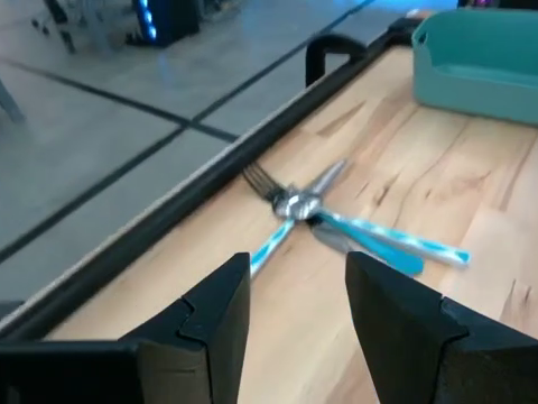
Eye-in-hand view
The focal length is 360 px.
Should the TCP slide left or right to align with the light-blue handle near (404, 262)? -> Right.
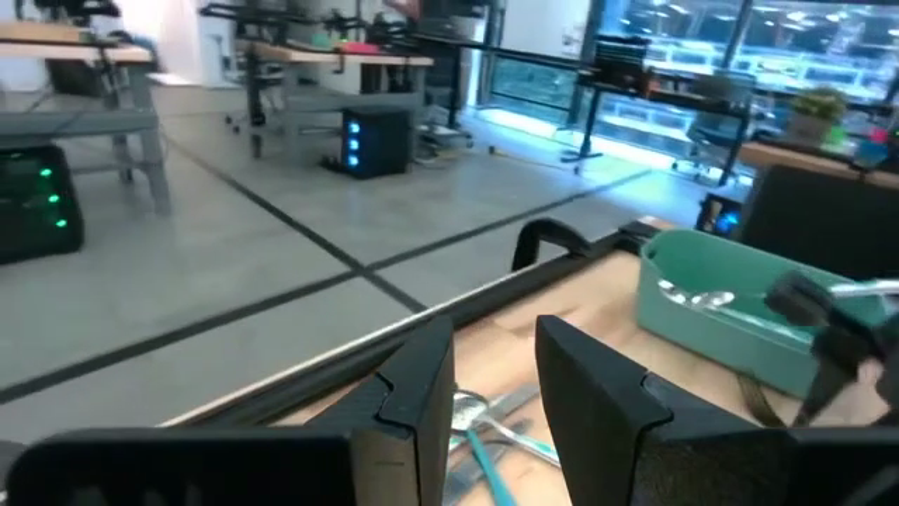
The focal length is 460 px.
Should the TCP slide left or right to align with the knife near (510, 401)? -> Right.
